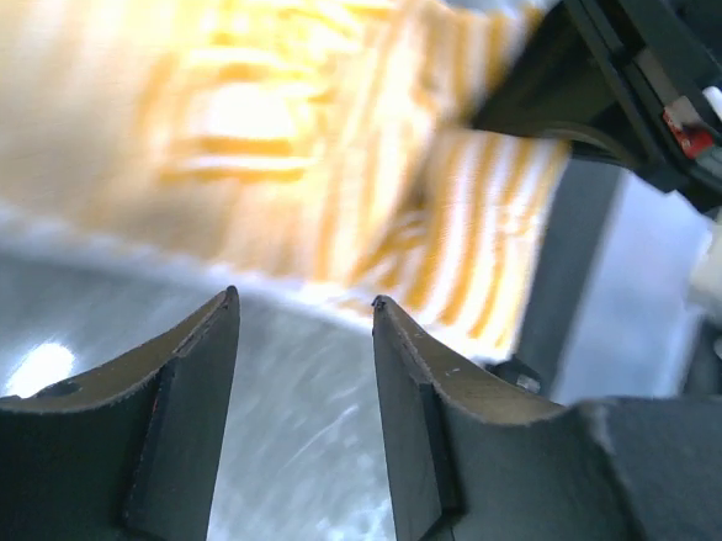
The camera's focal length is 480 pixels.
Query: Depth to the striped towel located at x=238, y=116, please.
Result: 7.7 inches.
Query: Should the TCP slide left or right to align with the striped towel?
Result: Left.
